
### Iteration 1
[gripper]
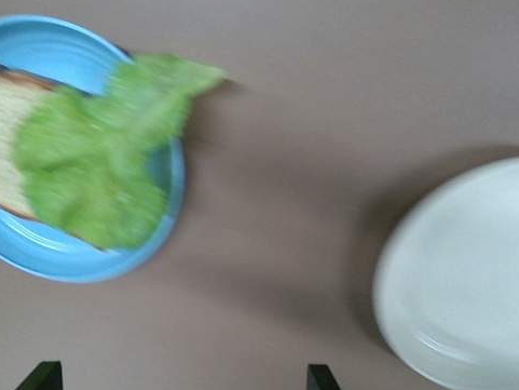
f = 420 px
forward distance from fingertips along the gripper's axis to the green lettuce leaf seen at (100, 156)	11.7 centimeters.
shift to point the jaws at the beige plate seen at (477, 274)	20.8 centimeters right, 0.3 centimeters up.

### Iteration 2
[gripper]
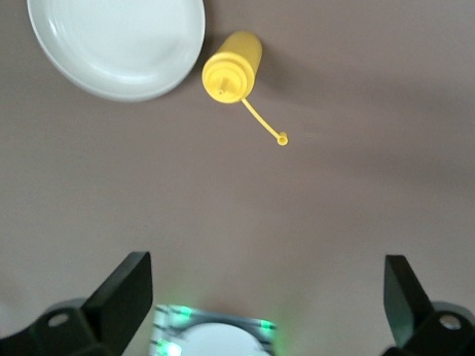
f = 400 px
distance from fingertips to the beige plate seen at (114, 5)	40.1 centimeters.
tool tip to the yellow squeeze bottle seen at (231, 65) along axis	18.1 centimeters.
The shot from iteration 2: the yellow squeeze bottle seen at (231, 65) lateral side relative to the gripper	Left.
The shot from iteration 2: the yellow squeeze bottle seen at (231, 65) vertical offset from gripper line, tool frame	8.4 centimeters up.
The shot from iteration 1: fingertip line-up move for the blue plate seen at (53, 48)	10.3 centimeters left, 16.7 centimeters up.
